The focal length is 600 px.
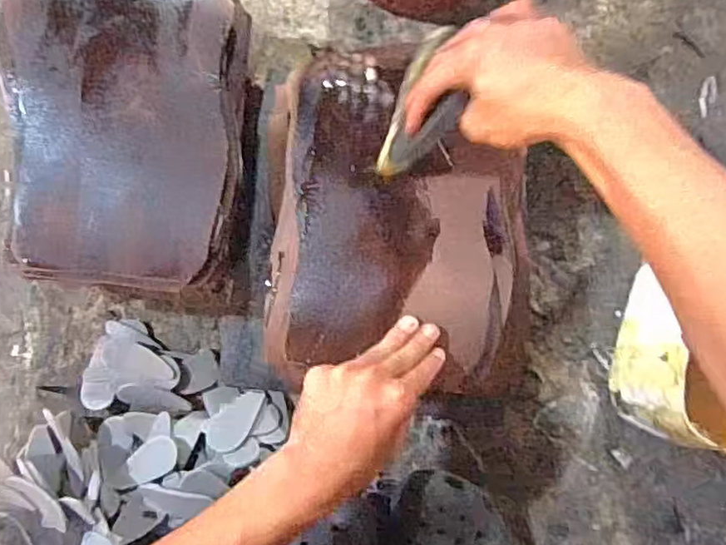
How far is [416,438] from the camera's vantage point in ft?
1.933

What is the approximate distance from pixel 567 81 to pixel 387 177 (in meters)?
0.162

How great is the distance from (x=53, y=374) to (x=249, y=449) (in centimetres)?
21.2

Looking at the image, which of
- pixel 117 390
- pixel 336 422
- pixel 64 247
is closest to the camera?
pixel 336 422

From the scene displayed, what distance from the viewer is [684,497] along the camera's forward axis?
0.594 metres

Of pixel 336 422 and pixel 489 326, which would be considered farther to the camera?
pixel 489 326

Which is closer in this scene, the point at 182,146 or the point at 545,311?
the point at 182,146

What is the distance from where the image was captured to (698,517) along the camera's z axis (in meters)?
0.593

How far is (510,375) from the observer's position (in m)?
0.599

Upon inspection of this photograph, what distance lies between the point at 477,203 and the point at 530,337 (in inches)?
6.15

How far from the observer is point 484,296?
510mm

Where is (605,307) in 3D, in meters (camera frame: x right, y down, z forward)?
(0.225, 0.033, 0.610)

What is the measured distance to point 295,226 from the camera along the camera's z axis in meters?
0.517

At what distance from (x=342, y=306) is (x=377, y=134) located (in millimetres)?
150

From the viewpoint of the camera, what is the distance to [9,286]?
57.1 cm

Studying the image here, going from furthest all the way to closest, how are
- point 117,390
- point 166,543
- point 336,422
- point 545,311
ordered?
point 545,311 > point 117,390 > point 336,422 > point 166,543

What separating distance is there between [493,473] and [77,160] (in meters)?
0.470

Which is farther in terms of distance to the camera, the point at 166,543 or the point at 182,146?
the point at 182,146

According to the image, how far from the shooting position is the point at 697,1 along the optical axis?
0.647 meters

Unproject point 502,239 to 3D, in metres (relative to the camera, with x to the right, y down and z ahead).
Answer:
(0.114, -0.028, 0.527)

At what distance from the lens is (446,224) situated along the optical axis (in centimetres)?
51.9

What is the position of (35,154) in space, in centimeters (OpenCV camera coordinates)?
(-27.6, -10.0, 47.5)

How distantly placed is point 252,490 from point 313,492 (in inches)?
1.63
